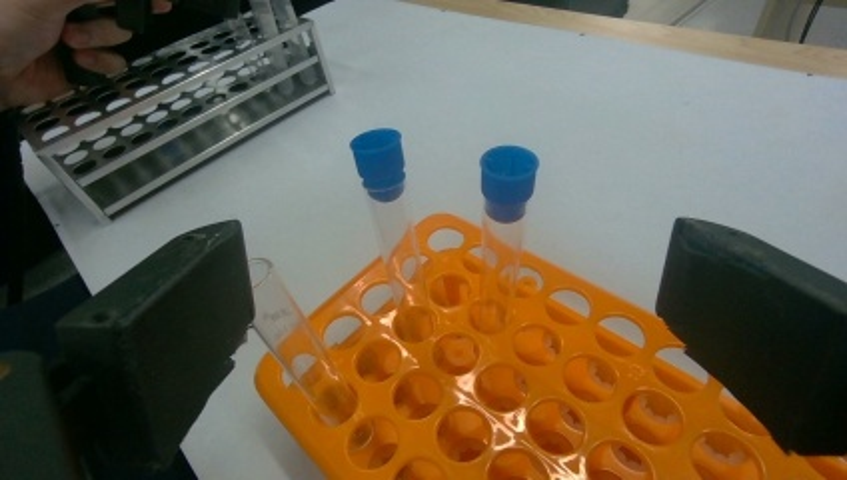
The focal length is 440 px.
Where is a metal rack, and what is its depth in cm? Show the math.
Position in the image: (122, 135)
Edges: (52, 170), (321, 51)
Size in pixels = sqrt((321 - 52)^2 + (170 - 51)^2) = 294 px
True size: about 23.8 cm
Distance from the camera = focal length * true size / size in pixels = 440 * 23.8 / 294 = 35.6 cm
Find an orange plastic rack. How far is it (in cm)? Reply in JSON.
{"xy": [554, 399], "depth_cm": 15.4}
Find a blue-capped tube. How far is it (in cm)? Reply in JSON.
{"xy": [510, 163], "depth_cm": 12.7}
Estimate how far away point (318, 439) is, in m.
0.157
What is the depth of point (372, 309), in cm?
21.7
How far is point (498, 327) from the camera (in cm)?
17.6
